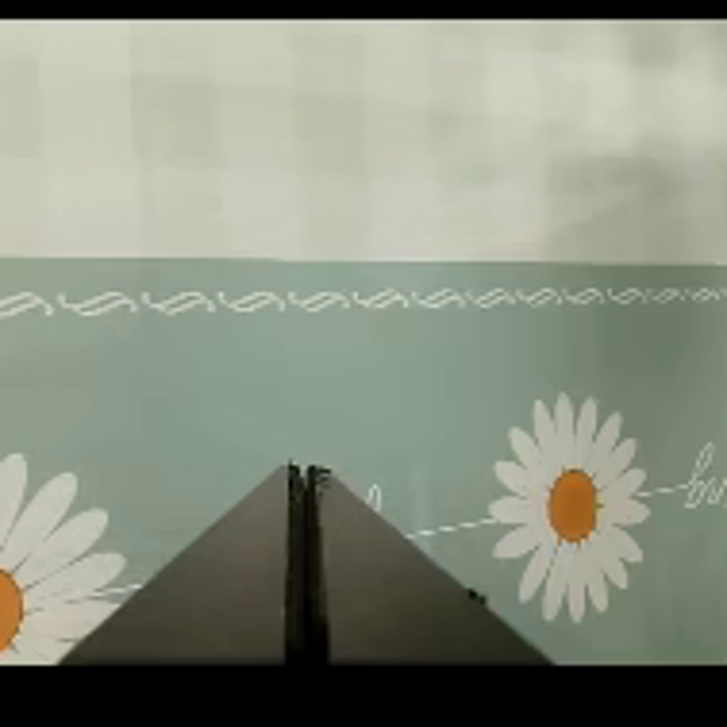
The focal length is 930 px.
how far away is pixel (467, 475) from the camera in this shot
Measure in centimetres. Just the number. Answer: 46.1
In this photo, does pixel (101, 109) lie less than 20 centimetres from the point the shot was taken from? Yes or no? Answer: no
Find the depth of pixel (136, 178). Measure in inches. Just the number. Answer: 14.6
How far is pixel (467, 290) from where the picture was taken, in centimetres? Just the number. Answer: 46.7
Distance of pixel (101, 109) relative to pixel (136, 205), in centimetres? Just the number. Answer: 4.0
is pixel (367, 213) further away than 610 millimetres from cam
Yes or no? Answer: no
